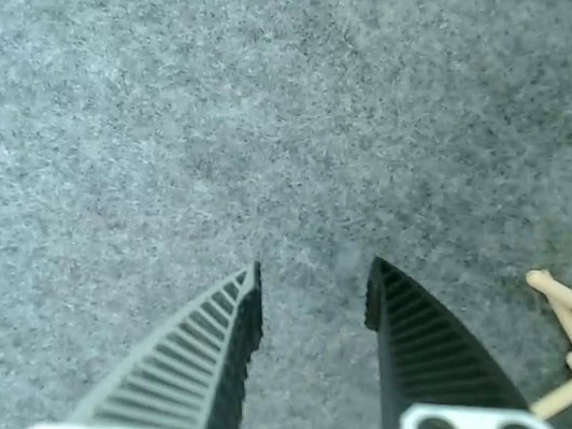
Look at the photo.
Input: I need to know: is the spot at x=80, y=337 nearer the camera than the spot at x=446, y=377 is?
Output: no
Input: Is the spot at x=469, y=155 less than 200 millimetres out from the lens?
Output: yes
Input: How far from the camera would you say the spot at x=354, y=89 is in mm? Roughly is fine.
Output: 160 millimetres
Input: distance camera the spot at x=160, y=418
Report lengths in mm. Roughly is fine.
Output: 78 millimetres
